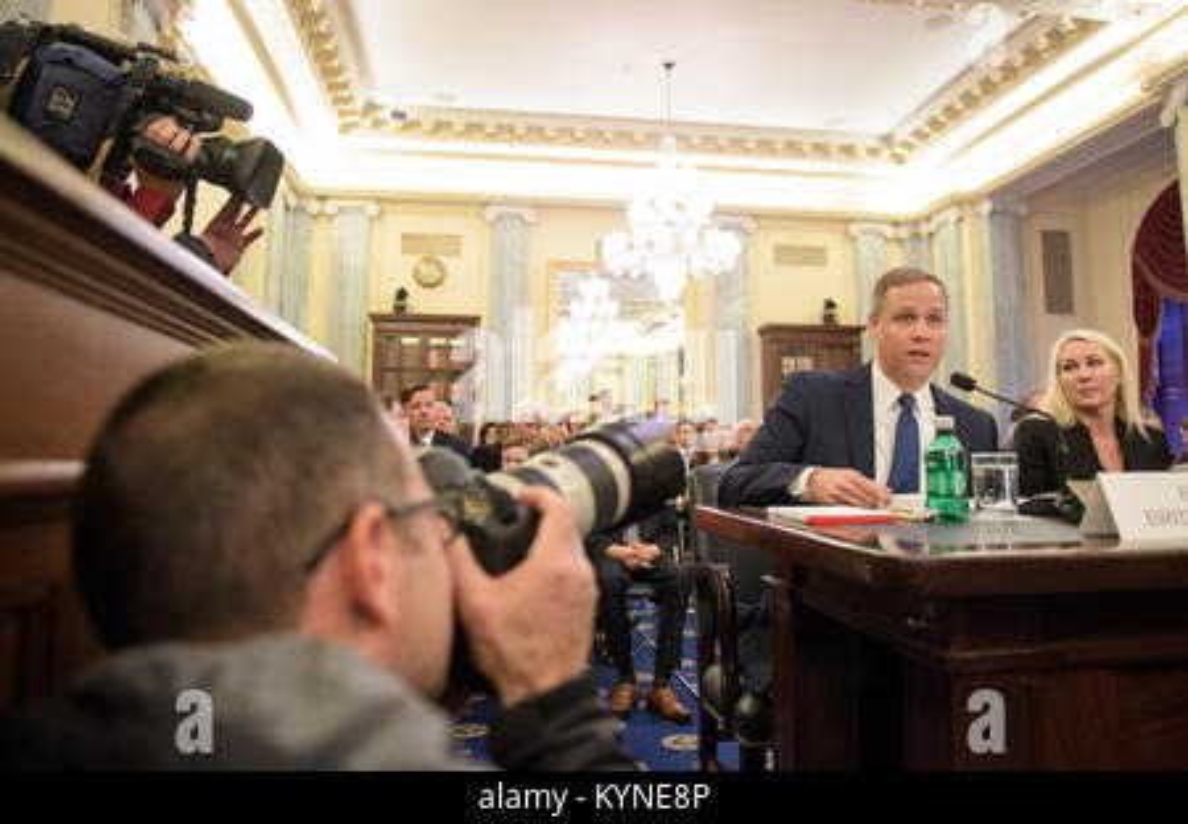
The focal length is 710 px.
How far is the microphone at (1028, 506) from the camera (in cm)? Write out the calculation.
Edge pixels: (964, 373), (1044, 517)
Actual span across the view ≈ 32.2 cm
Span in the image = √((1044 - 964)² + (517 - 373)²) = 165 px
Depth = focal length · actual span / span in the image = 710 · 32.2 / 165 = 138.6 cm
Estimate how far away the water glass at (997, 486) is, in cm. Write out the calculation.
Edge pixels: (995, 451), (995, 514)
Actual span across the view ≈ 13.2 cm
Span in the image = 514 - 451 = 63 px
Depth = focal length · actual span / span in the image = 710 · 13.2 / 63 = 148.8 cm
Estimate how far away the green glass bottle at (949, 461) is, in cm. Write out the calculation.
Edge pixels: (945, 415), (948, 520)
Actual span across the view ≈ 21.0 cm
Span in the image = √((948 - 945)² + (520 - 415)²) = 105 px
Depth = focal length · actual span / span in the image = 710 · 21.0 / 105 = 142.0 cm
